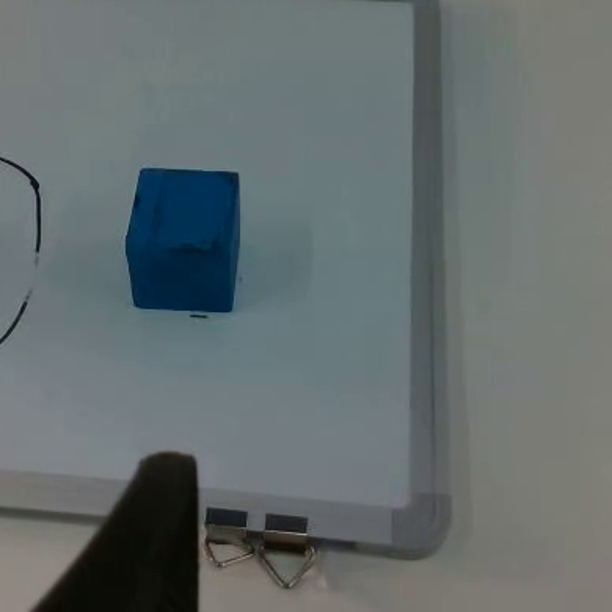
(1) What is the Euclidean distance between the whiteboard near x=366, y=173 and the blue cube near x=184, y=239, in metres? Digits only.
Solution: 0.142
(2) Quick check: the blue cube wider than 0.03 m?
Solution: yes
